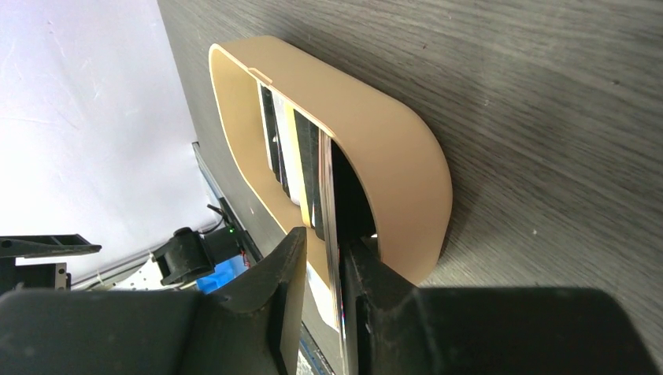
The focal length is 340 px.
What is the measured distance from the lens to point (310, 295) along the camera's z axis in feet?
1.287

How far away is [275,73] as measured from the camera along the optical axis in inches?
6.28

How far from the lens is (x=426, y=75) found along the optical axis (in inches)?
5.10

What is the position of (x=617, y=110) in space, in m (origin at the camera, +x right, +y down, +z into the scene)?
(0.069, -0.019, 0.082)

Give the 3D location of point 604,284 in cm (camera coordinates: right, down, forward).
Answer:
(8.0, 2.9, 9.9)

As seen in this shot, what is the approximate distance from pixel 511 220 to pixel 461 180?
0.023 m

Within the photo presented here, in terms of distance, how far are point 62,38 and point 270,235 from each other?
0.529 meters

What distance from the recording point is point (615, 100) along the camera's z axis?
8.2cm

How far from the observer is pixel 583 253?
10.1cm

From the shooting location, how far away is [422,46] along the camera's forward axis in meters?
0.126

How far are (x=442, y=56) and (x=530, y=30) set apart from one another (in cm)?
3.1

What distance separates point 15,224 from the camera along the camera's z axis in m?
0.714

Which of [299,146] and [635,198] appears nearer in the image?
[635,198]

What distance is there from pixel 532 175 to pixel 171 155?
2.821 ft

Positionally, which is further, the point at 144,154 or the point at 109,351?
the point at 144,154

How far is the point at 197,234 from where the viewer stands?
2.081 ft

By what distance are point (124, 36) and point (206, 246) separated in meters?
0.430

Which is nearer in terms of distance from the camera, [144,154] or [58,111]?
[58,111]

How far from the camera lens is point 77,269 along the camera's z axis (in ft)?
2.785

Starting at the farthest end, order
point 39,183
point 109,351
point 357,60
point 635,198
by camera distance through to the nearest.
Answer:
point 39,183, point 357,60, point 635,198, point 109,351

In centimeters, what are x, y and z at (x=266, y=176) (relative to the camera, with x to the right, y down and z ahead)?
(-4.9, -0.8, 25.7)

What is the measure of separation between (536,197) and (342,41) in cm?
11.2

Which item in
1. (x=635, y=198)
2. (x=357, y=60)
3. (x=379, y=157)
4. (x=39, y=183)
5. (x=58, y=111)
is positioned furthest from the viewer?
(x=39, y=183)
